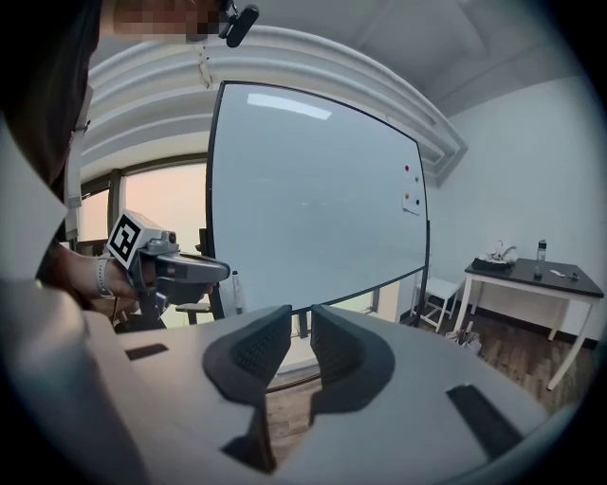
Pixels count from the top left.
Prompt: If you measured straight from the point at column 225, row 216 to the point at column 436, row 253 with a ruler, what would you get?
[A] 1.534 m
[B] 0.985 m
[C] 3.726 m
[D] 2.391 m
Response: D

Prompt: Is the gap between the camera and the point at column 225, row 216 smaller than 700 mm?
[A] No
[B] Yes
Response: B

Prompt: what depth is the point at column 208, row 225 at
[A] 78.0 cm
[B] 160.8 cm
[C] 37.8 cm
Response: C

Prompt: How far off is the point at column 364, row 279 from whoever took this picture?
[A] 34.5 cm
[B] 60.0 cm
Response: B

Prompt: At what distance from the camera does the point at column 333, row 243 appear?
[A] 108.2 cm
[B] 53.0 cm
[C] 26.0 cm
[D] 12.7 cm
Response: B

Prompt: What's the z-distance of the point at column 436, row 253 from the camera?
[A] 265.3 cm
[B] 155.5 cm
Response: B

